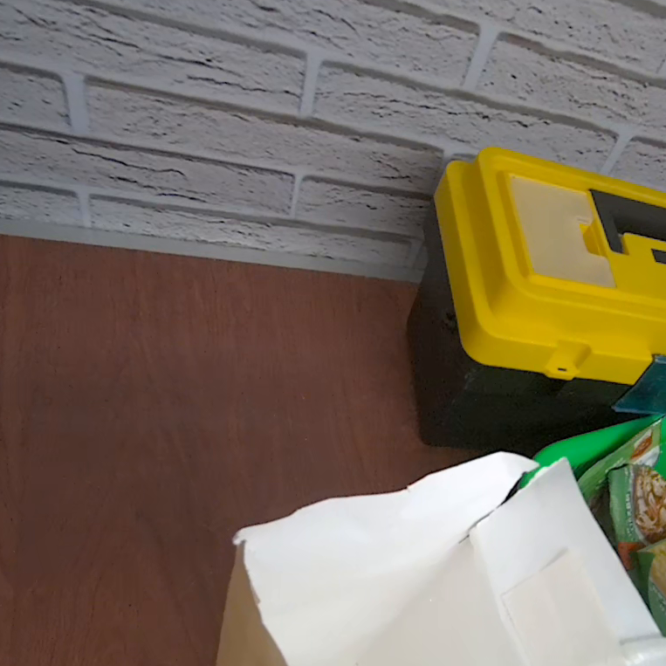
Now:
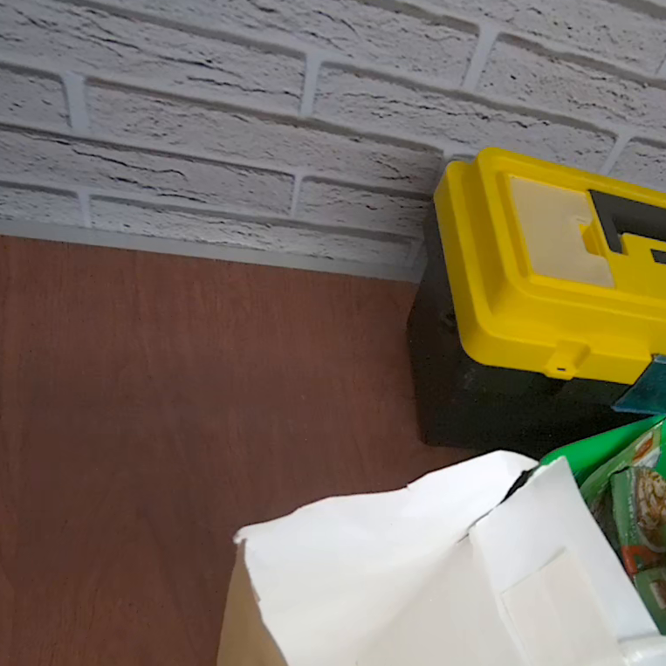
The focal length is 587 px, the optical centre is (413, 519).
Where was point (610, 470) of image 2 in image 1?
[607, 466]
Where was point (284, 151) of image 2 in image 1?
[284, 150]
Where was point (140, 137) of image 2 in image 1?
[140, 136]
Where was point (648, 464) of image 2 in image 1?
[648, 463]
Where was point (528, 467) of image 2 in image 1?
[528, 468]
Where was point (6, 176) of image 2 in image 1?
[5, 175]
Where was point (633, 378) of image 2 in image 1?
[634, 378]
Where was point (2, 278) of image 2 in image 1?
[1, 277]
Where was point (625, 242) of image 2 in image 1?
[626, 242]
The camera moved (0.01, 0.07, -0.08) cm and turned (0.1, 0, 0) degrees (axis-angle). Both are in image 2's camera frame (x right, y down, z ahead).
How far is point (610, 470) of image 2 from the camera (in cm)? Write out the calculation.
Match in image 1: (607, 466)
Lens distortion: small
Corrected for the turn = (607, 466) rotated by (-0.1, 0, 0) degrees = (607, 467)
Shift in x = 607 − 610 = -3 px, too small to triangulate
Depth ≈ 50.5 cm
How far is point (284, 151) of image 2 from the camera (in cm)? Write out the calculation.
Match in image 1: (284, 150)
Lens distortion: small, but non-square pixels can throw off triangulation
Depth ≈ 52.3 cm
